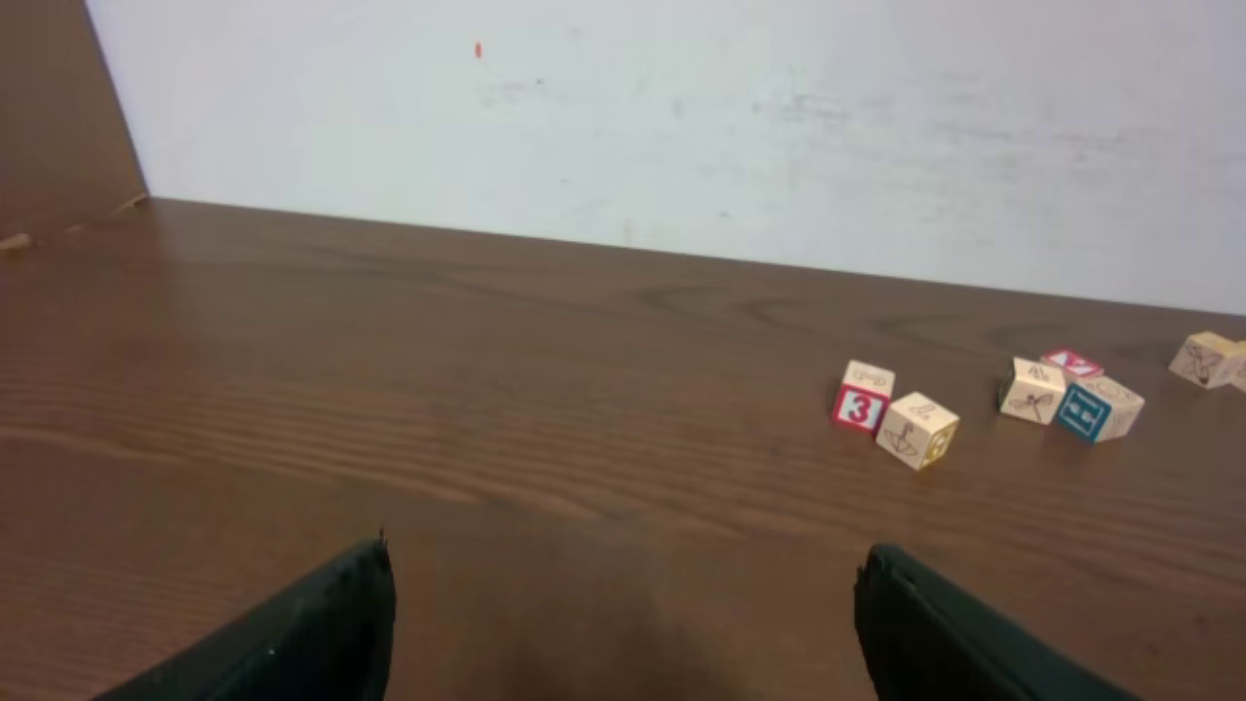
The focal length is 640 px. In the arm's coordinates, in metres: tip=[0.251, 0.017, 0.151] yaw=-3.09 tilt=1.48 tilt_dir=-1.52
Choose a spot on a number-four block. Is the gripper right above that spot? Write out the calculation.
Number-four block: at (863, 400)
Spot straight below the gripper: below the picture
Error right in the picture ≈ 0.156 m
Error up in the picture ≈ 0.252 m
Picture right, in the arm's axes = (cos(yaw), sin(yaw)) = (cos(-3.09), sin(-3.09)) = (-0.999, -0.052)
Picture up, in the arm's axes = (-sin(yaw), cos(yaw)) = (0.052, -0.999)
Move = error right × picture right + error up × picture up = 0.156 × (-0.999, -0.052) + 0.252 × (0.052, -0.999) = (-0.143, -0.260) m
Target = tip + move = (0.251, 0.017) + (-0.143, -0.260) = (0.108, -0.243) m
Length of the move = √((-0.143)² + (-0.260)²) = 0.297 m
Lined up (within 0.02 m)? 0.297 ≥ 0.02, so no
